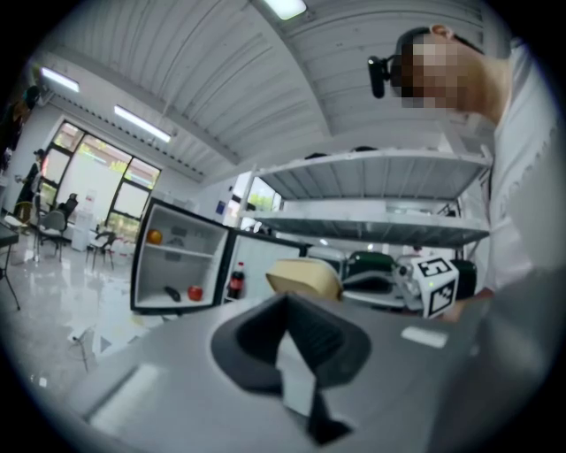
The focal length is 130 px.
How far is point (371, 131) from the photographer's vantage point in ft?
4.12

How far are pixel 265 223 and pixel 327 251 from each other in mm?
685

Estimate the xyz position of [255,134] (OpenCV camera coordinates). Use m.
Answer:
(-0.484, -1.532, 1.955)

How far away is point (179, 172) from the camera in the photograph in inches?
121.79

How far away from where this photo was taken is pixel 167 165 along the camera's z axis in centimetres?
277.7

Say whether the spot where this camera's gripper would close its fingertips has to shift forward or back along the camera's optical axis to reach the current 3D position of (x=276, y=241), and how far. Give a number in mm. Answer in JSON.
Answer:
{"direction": "forward", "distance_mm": 569}

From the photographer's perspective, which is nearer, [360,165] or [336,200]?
[360,165]

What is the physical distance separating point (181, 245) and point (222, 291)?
35.0 cm

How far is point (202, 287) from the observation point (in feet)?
2.21

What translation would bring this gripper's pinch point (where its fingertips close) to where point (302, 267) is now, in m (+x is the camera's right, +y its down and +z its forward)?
(0.022, 0.014, 0.099)

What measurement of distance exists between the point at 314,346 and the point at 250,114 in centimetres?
231.2

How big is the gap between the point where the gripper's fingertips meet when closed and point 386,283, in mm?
196

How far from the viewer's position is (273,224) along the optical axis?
4.086ft

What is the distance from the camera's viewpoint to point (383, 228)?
2.300ft

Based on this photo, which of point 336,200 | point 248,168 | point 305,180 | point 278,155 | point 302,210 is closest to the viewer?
point 305,180

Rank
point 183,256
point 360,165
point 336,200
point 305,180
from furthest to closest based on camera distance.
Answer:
point 336,200
point 305,180
point 360,165
point 183,256

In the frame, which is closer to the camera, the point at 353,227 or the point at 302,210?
the point at 353,227

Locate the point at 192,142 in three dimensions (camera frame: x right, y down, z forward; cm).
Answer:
(-194.1, -178.7, 222.0)

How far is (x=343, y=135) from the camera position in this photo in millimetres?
1430

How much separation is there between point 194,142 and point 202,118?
840 millimetres

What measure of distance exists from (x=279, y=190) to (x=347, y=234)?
0.87 metres

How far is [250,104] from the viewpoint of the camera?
1.40 m

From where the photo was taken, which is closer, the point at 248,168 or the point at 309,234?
the point at 309,234

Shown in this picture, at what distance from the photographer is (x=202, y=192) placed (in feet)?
12.28

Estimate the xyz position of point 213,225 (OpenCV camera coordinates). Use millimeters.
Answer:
(-347, -5, 612)

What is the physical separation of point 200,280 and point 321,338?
87.8cm

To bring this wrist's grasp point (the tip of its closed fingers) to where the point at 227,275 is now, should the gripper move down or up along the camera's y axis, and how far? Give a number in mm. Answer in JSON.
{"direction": "down", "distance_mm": 192}
